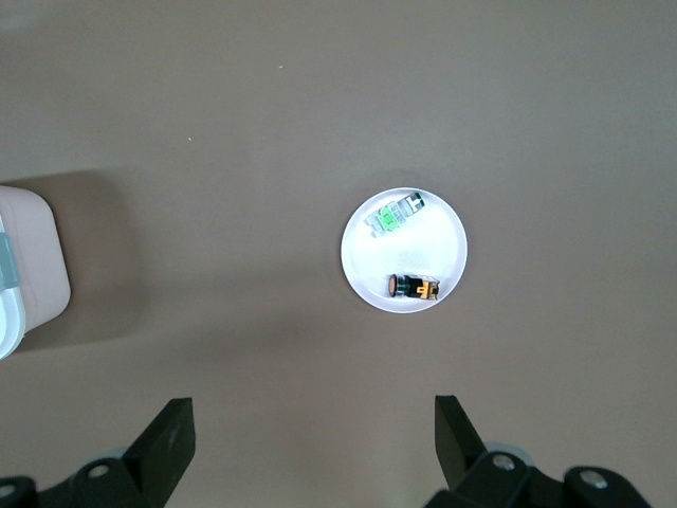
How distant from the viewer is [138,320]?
2.062ft

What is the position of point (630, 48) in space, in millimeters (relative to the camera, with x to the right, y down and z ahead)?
(414, -296, 580)

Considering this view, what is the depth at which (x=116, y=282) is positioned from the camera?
621mm

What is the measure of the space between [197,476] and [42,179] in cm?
52.1

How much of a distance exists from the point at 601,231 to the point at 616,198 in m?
0.052

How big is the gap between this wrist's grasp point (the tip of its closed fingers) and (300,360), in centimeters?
48.7

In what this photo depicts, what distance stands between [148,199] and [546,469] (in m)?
0.758

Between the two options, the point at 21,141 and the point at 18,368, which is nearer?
the point at 21,141

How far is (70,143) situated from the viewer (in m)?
0.596

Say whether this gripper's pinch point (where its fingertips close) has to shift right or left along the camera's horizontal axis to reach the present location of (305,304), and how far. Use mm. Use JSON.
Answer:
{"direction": "left", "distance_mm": 44}

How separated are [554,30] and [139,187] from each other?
643mm

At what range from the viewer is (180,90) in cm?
58.7

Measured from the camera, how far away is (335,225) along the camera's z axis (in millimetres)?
612

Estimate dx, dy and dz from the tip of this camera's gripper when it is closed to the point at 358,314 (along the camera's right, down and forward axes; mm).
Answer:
(37, 31, 465)

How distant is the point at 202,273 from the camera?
2.034 ft

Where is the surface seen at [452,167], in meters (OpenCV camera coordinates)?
(0.163, -0.129, 0.601)

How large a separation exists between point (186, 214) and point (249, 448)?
383 millimetres

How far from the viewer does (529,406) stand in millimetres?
647

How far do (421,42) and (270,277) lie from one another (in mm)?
405

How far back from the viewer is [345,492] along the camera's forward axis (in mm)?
666

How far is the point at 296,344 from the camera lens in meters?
0.634

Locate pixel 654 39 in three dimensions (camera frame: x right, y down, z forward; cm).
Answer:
(44.5, -30.7, 57.8)

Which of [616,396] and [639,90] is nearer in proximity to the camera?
[639,90]

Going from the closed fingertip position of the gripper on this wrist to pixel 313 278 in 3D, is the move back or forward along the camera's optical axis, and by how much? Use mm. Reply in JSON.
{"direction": "forward", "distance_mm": 458}
